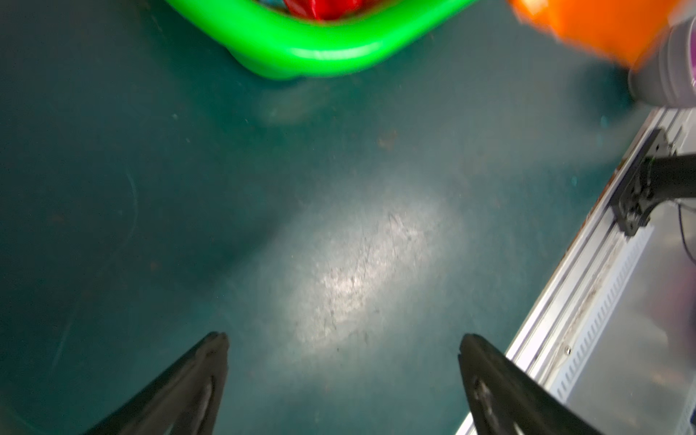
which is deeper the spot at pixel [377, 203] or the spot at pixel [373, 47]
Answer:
The spot at pixel [377, 203]
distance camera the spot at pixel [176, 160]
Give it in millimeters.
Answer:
151mm
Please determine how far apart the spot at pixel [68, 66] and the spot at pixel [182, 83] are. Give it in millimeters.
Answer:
53mm
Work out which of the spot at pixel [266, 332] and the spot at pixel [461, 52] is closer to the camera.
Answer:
The spot at pixel [266, 332]
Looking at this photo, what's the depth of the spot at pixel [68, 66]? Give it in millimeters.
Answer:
132mm
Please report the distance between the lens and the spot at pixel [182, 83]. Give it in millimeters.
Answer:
152mm
